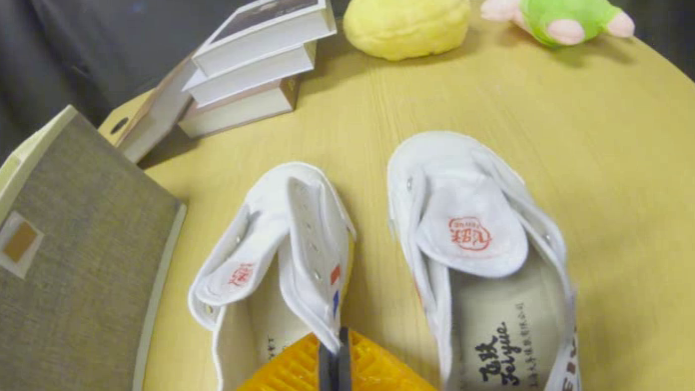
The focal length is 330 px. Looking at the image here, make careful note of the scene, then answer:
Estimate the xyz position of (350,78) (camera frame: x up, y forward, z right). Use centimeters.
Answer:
(17.0, 39.3, 0.5)

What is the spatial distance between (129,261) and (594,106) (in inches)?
18.76

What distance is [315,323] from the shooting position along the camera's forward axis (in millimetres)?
129

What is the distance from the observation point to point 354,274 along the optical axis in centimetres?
21.4

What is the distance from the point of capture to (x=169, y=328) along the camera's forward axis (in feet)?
0.763

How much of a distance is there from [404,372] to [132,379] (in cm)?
25.8

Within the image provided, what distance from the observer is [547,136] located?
0.793 feet

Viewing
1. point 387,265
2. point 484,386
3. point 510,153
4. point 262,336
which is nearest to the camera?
point 484,386

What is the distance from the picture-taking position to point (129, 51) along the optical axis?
73.8 centimetres

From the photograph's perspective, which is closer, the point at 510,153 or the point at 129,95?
the point at 510,153

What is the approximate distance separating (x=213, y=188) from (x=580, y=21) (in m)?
0.477

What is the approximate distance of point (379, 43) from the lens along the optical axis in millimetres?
344

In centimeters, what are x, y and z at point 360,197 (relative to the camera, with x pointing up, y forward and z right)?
(-0.2, 25.9, 1.1)

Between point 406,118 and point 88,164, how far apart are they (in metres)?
0.298

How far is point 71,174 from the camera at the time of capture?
0.195 m

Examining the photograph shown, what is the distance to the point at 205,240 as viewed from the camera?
28.5cm

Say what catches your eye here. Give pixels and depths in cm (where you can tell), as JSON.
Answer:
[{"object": "box", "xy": [68, 291], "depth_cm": 17.2}, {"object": "table", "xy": [652, 165]}, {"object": "yellow plush", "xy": [405, 17], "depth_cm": 31.3}]

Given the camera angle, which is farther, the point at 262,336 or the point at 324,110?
the point at 324,110
